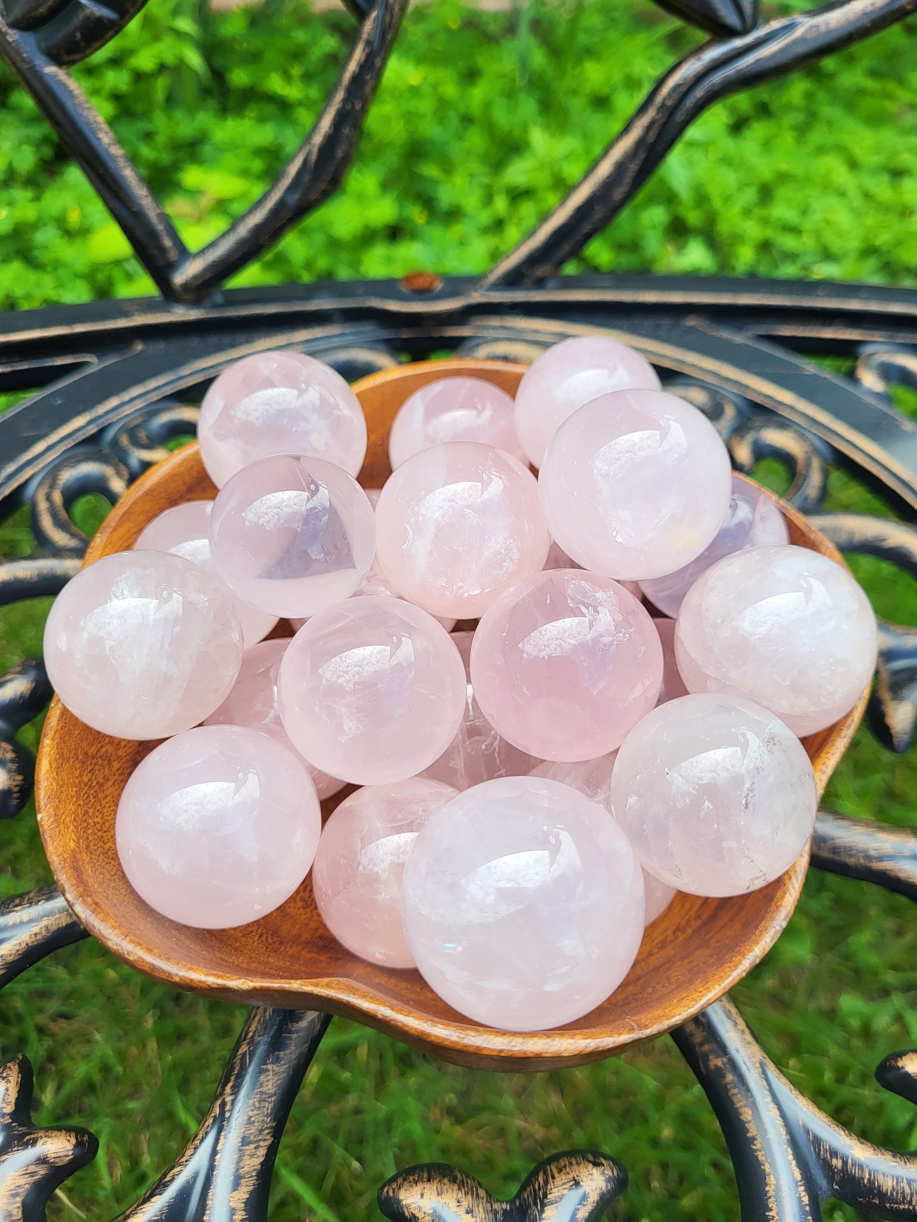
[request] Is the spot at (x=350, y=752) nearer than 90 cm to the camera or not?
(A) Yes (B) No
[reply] (A) Yes
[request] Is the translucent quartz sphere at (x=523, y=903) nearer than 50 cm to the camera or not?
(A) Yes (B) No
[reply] (A) Yes
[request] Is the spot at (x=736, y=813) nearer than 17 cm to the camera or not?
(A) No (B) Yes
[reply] (A) No
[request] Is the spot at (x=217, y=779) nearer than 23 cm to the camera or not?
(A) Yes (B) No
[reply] (B) No
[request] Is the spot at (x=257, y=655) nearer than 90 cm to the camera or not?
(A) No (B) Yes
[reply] (B) Yes
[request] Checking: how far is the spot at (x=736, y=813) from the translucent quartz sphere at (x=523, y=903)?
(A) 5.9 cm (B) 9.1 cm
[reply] (A) 5.9 cm
